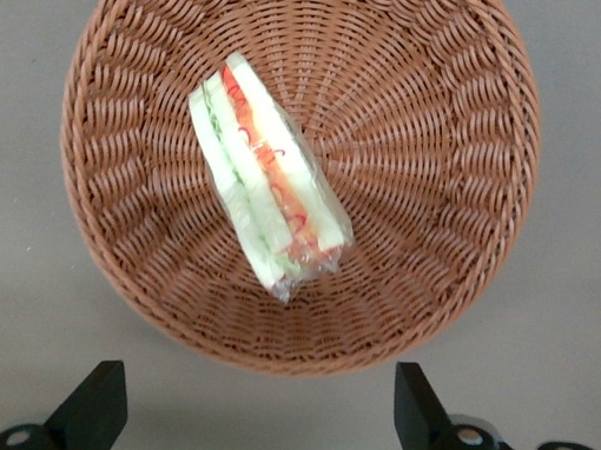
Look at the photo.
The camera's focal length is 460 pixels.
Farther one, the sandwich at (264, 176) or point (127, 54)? Point (127, 54).
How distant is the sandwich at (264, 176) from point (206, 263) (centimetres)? Approx. 12.8cm.
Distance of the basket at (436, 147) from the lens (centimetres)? Approx. 31.6cm.
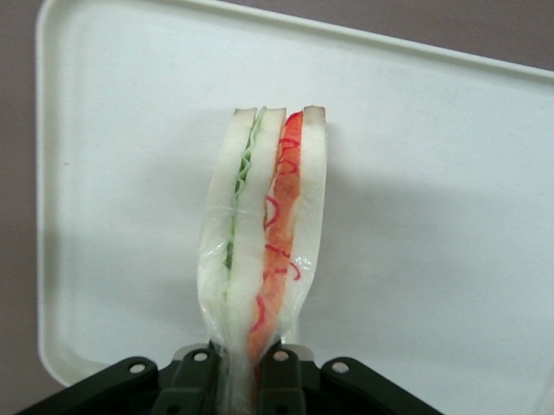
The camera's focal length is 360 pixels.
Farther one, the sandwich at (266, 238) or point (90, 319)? Point (90, 319).
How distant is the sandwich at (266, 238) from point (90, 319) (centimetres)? Approx. 18.5cm.
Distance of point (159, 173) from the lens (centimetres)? Approx. 22.1cm.
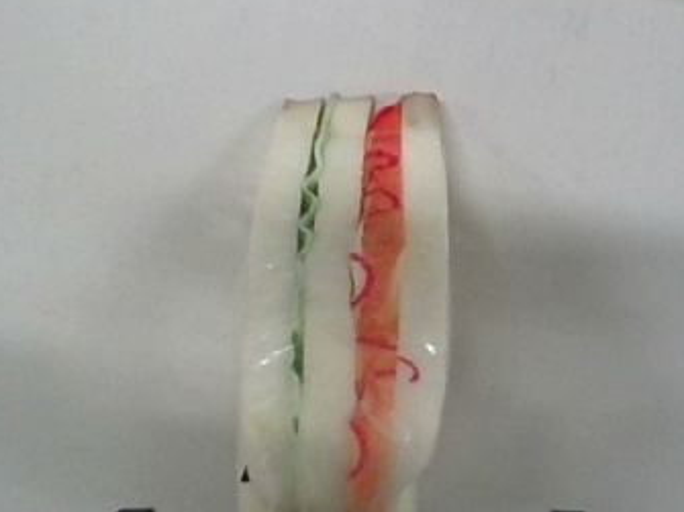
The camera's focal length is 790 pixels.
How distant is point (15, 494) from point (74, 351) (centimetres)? Approx. 5.7cm.
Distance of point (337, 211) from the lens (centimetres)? Approx. 18.8cm.
